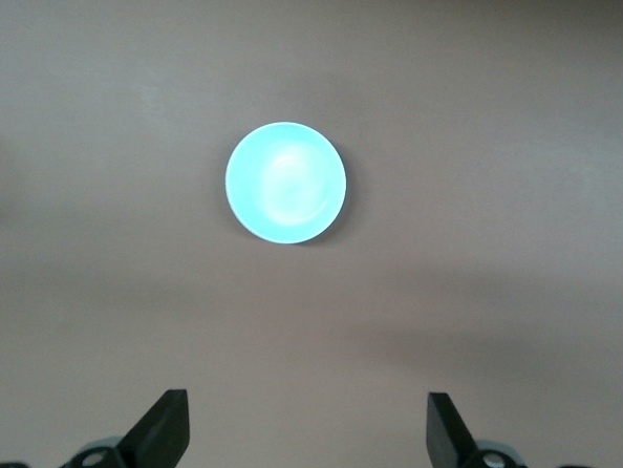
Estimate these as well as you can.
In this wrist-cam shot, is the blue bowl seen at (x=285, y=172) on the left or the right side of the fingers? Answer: Left
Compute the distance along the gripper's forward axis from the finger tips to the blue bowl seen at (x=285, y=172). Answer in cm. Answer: 28.9cm
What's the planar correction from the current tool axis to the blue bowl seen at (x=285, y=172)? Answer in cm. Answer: Left by 4.3cm; up by 11.4cm
